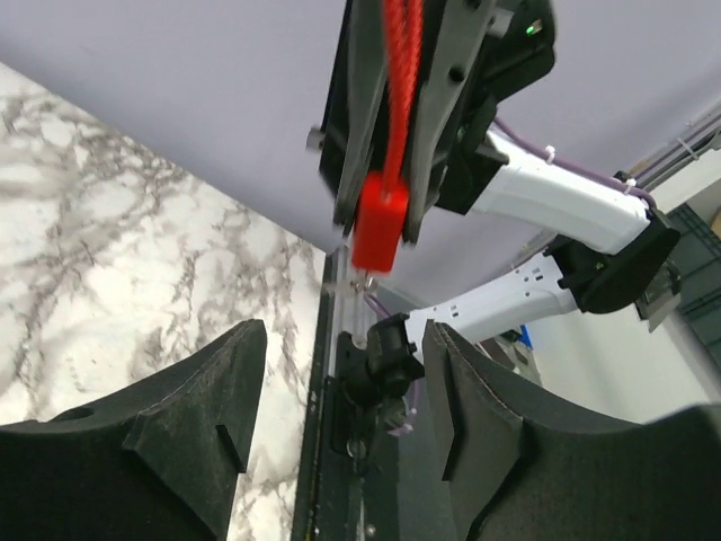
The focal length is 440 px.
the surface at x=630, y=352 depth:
234.3 centimetres
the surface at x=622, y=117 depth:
66.5 centimetres
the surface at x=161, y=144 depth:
70.4 centimetres
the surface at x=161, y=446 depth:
7.2 centimetres
